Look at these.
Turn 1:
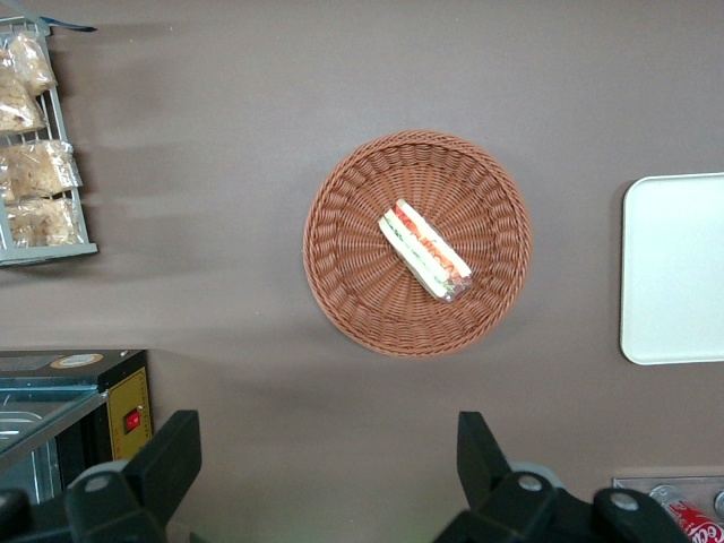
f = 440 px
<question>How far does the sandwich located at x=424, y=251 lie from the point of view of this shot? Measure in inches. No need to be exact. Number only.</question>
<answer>21</answer>
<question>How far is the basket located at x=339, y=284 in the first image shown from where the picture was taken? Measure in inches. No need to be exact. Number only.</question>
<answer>24</answer>
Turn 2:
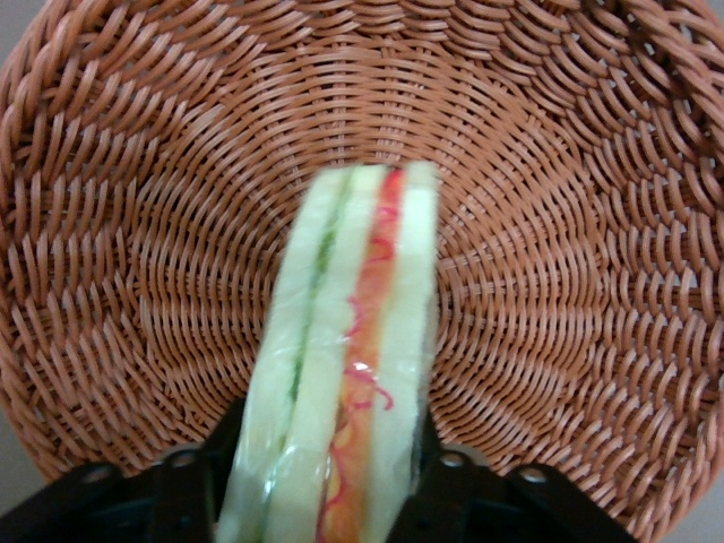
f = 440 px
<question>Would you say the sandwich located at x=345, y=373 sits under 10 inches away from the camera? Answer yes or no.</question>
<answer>Yes.</answer>
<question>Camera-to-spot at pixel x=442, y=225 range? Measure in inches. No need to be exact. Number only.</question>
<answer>7</answer>
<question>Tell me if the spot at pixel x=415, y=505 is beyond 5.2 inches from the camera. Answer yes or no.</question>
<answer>No.</answer>
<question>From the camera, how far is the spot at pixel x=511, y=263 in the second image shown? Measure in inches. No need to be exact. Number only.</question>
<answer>7</answer>
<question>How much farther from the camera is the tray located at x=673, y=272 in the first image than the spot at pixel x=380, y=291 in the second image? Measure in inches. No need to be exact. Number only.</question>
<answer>19</answer>
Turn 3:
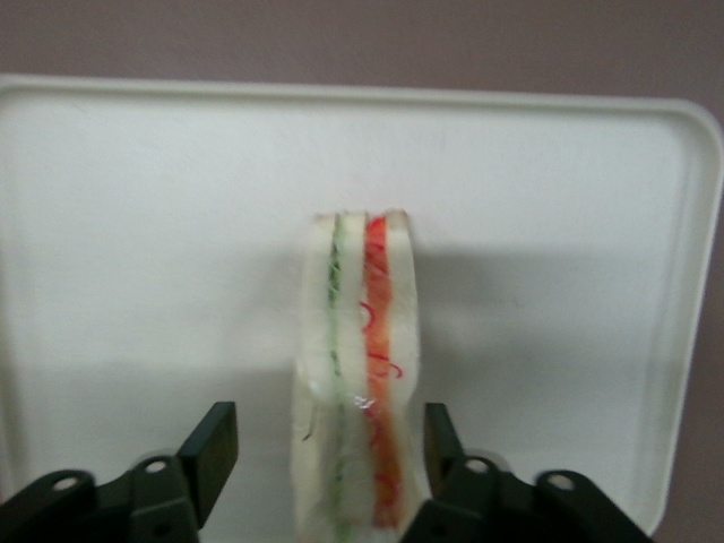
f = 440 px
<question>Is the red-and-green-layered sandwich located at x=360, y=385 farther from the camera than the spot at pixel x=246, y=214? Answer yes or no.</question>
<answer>No.</answer>
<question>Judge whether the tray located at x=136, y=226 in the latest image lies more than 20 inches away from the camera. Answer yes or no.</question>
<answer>No.</answer>
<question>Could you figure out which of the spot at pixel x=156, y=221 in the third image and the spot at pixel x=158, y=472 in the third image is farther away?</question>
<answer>spot at pixel x=156, y=221 in the third image</answer>
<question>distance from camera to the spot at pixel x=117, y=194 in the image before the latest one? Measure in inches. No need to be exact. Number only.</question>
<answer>7</answer>
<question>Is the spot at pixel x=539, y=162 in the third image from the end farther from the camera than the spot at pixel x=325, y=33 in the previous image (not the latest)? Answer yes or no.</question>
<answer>Yes.</answer>
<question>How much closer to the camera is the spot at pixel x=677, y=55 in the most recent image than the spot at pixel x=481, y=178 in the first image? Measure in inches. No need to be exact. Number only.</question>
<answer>14</answer>
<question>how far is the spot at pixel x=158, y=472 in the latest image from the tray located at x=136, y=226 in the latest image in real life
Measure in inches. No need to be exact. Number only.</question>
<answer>6</answer>
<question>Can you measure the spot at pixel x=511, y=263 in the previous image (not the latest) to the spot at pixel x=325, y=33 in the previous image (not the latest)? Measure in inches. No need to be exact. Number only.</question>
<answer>5</answer>
